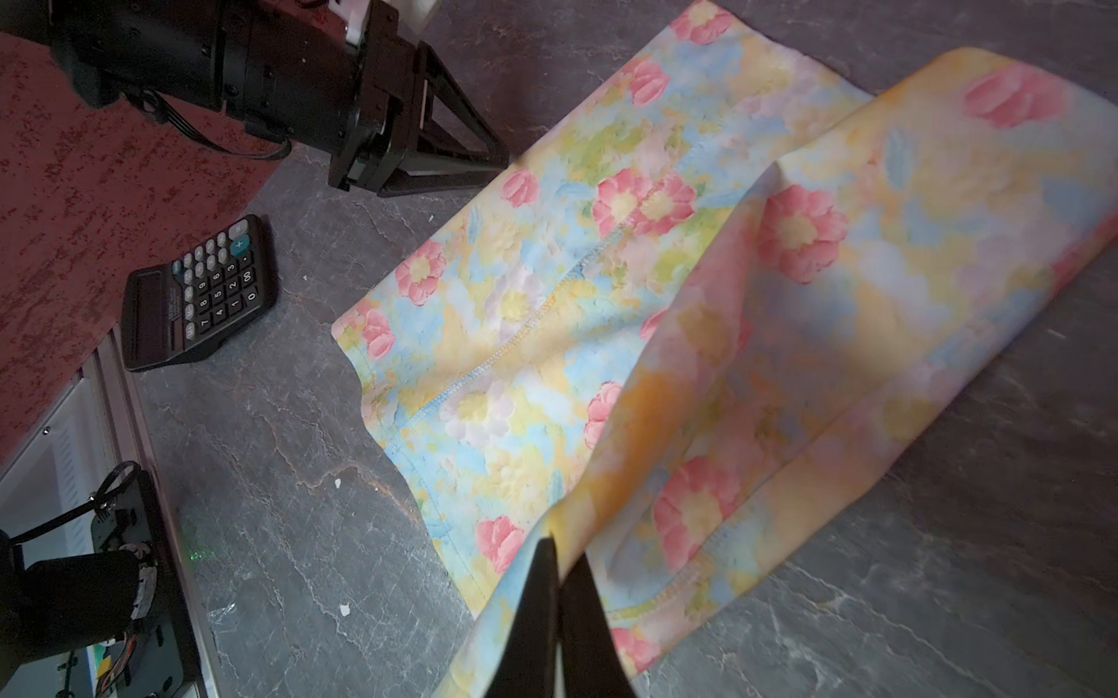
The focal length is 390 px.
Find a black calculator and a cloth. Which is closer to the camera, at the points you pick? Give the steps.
Black calculator: at (192, 301), depth: about 39.2 cm
Cloth: at (739, 192), depth: about 22.3 cm
Compare the depths: 22.3 < 39.2
Answer: cloth
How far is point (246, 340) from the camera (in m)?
0.384
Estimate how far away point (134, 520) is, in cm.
35.6
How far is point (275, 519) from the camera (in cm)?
31.2
